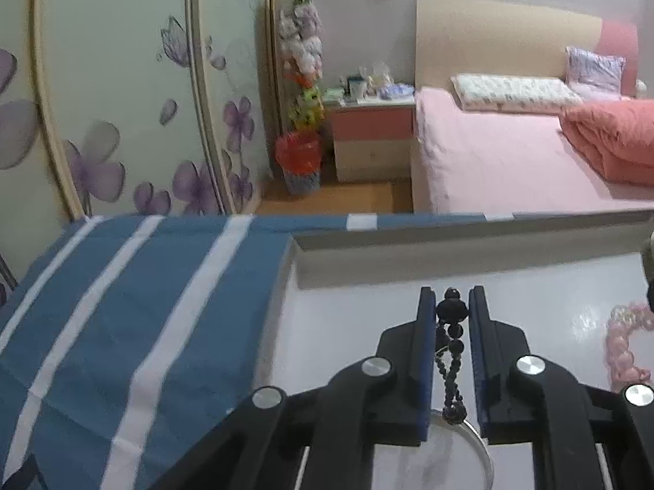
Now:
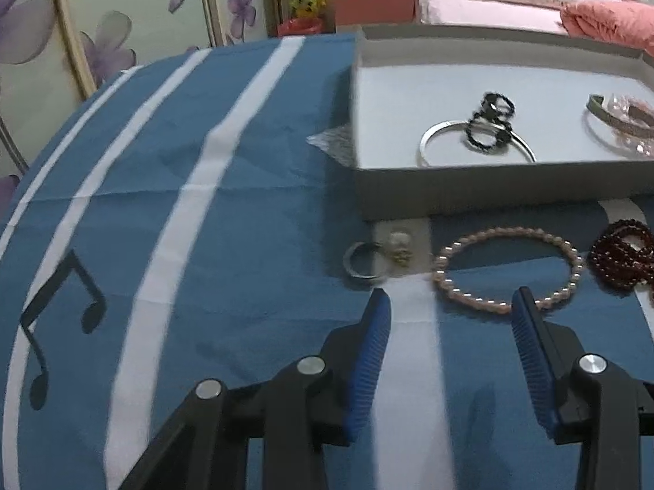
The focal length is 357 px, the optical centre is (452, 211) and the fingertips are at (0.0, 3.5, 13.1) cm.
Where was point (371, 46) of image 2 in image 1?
[308, 259]
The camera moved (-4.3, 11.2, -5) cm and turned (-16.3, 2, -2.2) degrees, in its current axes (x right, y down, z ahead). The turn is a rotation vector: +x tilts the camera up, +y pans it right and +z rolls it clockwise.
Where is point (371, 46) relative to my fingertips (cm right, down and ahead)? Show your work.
Same point in image 1: (308, 259)
Lens distortion: too large to triangulate
Estimated depth ≈ 29.3 cm
Right of the camera ≈ -7.4 cm
Down from the camera ≈ -15.0 cm
Offset = (right, down, depth) - fingertips = (-7.4, -15.0, 29.3) - (0.0, 3.5, 13.1) = (-7.4, -18.5, 16.2) cm
Is that point where the fingertips would close? no
